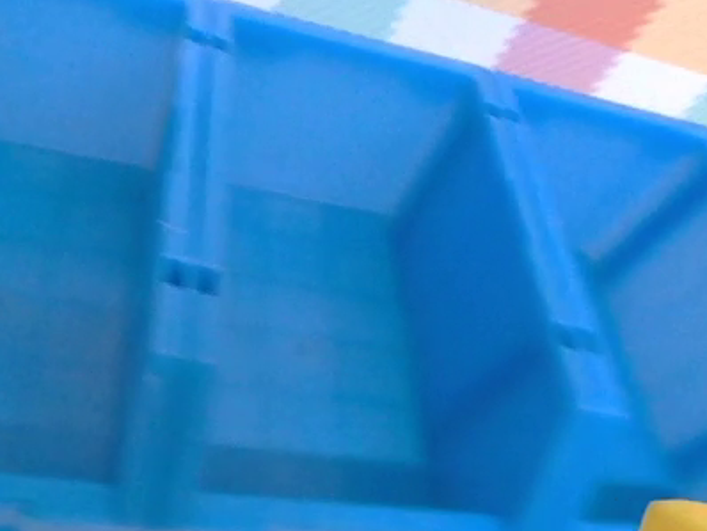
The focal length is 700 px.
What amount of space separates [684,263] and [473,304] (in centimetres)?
16.4

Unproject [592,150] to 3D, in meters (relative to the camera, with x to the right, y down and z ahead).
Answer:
(0.138, -0.067, 0.423)

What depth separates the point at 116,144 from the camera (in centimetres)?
38.2

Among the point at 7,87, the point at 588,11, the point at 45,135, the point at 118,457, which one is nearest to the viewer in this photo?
the point at 118,457

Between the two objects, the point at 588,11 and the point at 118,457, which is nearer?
the point at 118,457

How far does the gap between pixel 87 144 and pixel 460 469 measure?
26.1cm

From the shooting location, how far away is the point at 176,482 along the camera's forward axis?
225 mm

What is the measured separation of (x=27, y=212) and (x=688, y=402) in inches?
14.71

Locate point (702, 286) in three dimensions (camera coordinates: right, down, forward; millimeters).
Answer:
(195, 12, 412)

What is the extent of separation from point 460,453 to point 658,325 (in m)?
0.181

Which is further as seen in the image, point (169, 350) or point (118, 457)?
point (118, 457)

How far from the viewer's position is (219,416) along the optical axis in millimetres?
321

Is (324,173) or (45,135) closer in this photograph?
(45,135)

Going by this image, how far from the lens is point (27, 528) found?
22.6 cm

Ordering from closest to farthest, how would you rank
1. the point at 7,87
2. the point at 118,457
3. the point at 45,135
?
the point at 118,457
the point at 7,87
the point at 45,135

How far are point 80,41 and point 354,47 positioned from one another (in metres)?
0.135

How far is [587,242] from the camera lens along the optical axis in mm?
488

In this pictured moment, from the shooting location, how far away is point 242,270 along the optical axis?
379 millimetres

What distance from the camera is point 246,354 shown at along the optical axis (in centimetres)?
34.8

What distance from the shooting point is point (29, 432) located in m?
0.283

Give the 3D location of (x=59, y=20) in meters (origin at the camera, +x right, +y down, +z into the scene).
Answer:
(-0.140, -0.117, 0.320)

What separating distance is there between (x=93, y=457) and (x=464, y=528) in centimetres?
15.6

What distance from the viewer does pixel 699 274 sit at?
0.417m
